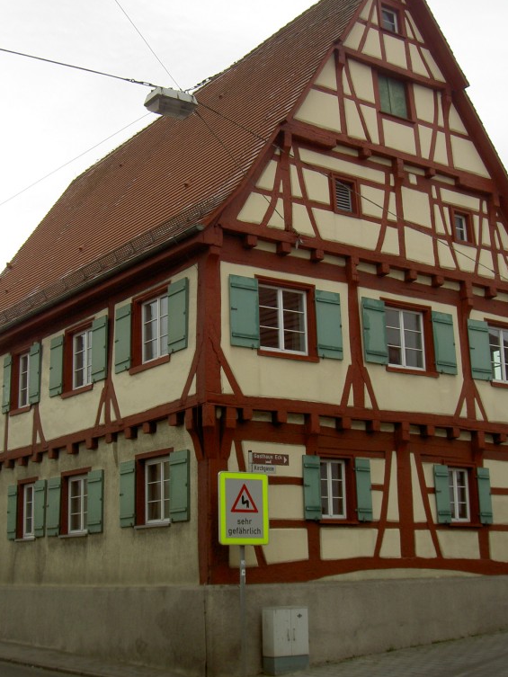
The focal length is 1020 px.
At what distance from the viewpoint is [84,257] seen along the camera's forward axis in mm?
21285

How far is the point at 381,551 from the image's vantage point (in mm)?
17513

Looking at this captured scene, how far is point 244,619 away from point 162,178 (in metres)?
9.89

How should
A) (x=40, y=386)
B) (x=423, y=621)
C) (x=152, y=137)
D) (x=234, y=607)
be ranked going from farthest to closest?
(x=152, y=137)
(x=40, y=386)
(x=423, y=621)
(x=234, y=607)

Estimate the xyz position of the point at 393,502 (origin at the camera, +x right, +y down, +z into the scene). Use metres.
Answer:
(2.45, 2.87, 17.93)

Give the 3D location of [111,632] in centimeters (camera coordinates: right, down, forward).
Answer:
(-241, 500, 1735)

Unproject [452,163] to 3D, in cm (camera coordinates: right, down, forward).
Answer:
(406, -358, 2084)

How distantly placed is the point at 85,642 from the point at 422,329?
27.8ft

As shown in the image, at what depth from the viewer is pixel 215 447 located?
51.1 ft

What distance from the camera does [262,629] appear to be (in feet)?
50.0

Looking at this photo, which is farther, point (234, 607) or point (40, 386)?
point (40, 386)

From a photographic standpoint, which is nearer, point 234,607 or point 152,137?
point 234,607

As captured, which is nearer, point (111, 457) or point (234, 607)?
point (234, 607)

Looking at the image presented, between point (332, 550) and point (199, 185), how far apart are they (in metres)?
6.90

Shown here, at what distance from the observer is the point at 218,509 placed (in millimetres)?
15005

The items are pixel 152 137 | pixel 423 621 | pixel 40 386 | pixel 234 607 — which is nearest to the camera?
pixel 234 607

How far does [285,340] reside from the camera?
56.7 feet

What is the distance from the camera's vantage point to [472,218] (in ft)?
68.9

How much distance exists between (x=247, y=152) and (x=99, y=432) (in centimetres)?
571

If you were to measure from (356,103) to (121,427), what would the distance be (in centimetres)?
751

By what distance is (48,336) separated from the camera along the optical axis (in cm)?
2118

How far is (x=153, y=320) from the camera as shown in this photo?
699 inches

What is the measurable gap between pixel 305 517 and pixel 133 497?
9.94 ft
